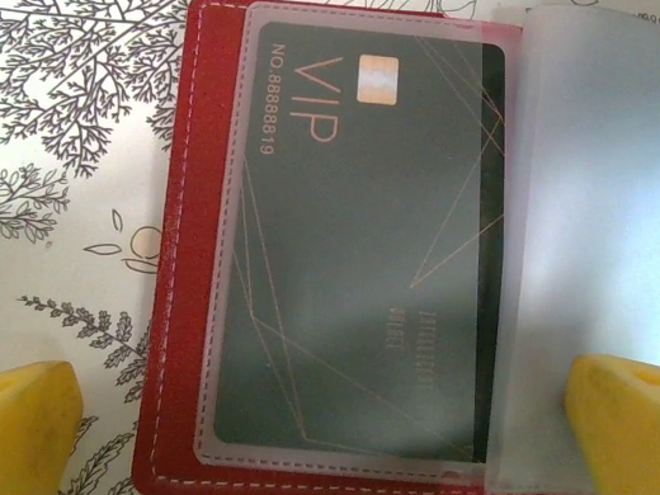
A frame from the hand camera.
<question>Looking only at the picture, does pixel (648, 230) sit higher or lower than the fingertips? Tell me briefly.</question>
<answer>In the picture, pixel (648, 230) appears higher than the fingertips.</answer>
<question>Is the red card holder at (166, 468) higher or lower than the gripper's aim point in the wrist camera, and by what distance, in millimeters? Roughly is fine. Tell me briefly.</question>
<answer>Roughly 12 millimeters down.</answer>
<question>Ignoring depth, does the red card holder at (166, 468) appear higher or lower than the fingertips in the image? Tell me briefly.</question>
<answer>The red card holder at (166, 468) is lower in the image.</answer>
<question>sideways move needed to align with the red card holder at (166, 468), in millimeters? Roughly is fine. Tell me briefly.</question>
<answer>29 millimeters left, more or less.</answer>
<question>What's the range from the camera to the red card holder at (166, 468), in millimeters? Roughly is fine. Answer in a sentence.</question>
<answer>I'd estimate 91 millimeters.</answer>
